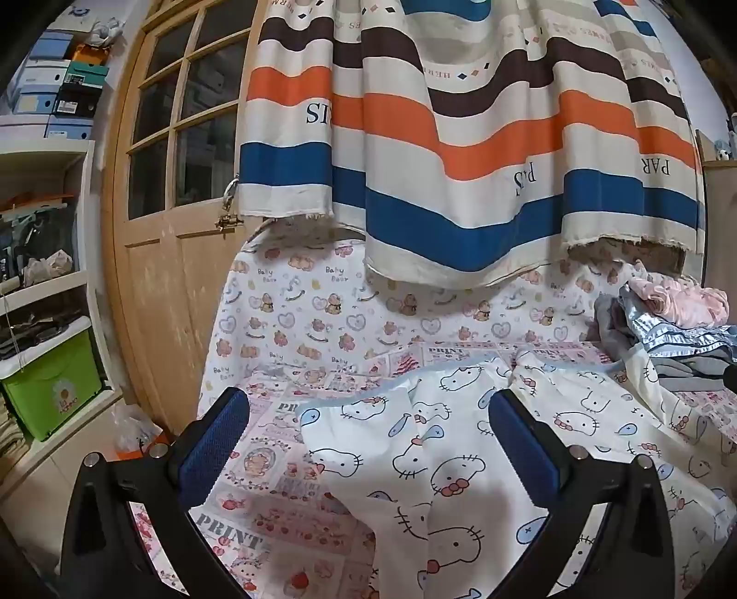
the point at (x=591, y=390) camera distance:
26.5 centimetres.
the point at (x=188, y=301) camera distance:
74.6 centimetres.
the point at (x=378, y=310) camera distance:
47.3 centimetres.
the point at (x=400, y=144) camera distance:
31.8 centimetres.
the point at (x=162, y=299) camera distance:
75.5 centimetres.
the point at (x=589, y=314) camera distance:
41.5 centimetres.
